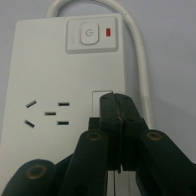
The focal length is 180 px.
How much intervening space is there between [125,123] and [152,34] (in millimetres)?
105

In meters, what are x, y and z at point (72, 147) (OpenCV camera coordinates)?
(-0.016, 0.031, 0.113)

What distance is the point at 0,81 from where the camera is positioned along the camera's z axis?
6.21 inches

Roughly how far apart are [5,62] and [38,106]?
71 millimetres

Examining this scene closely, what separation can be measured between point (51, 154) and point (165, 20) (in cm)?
14.1

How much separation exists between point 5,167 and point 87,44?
0.099m

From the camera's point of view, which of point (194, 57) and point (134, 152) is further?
point (194, 57)

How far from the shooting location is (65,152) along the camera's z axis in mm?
112

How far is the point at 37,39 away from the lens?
134 millimetres

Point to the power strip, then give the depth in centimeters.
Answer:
(60, 82), 12.4 centimeters

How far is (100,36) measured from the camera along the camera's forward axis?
0.414 feet

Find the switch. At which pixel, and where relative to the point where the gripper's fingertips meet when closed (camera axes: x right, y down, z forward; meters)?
(89, 34), offset (-0.015, -0.052, 0.015)

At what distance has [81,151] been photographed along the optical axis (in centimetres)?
6.4

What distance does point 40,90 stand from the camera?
12.5 cm

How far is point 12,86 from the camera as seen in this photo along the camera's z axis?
0.128 meters

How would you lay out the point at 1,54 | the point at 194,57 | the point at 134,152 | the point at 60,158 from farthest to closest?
the point at 1,54 > the point at 194,57 > the point at 60,158 > the point at 134,152

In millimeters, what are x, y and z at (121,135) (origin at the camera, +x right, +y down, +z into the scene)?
(11, 17, 78)

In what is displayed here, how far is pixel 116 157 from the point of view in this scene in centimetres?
8.0

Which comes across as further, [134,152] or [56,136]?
[56,136]
